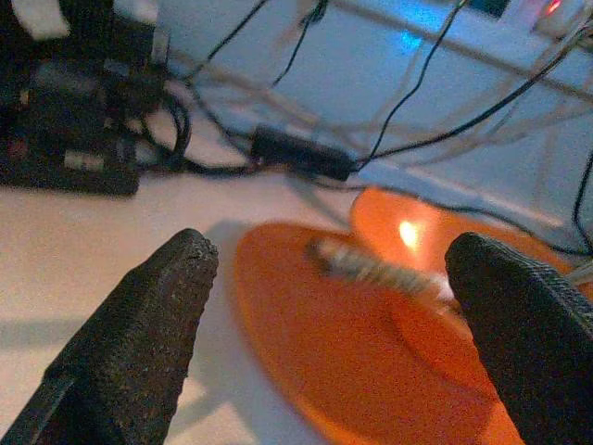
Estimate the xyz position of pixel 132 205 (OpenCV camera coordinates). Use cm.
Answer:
(-12.6, -1.3, 27.6)

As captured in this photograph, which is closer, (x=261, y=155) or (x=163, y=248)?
(x=163, y=248)

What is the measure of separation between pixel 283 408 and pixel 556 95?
48.3 cm

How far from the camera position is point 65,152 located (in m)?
0.25

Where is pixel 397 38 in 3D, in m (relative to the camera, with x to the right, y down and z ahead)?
(0.112, -0.217, 0.438)

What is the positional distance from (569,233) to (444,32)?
33.0 cm

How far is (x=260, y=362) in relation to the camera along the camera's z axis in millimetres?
182

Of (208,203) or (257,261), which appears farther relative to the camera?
(208,203)

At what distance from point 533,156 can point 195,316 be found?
526 millimetres

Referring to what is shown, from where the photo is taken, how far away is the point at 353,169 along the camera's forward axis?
485 mm

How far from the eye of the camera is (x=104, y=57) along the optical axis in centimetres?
38.3

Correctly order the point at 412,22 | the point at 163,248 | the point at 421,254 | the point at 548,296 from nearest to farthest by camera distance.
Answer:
1. the point at 548,296
2. the point at 163,248
3. the point at 421,254
4. the point at 412,22

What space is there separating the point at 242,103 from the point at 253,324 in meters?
0.37

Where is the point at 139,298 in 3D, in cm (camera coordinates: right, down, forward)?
(-3.0, 1.4, 6.8)

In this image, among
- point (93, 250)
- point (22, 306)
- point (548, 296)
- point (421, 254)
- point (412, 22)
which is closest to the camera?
point (548, 296)

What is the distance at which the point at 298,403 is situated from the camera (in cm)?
15.7

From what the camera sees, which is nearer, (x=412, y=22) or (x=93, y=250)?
(x=93, y=250)

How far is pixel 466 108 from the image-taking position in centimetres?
46.0

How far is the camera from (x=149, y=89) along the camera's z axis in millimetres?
417

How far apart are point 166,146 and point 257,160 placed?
4.82 inches

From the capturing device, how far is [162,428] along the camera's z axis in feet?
0.23

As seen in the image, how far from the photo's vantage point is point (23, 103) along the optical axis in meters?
0.23

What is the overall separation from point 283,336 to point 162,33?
0.40 meters
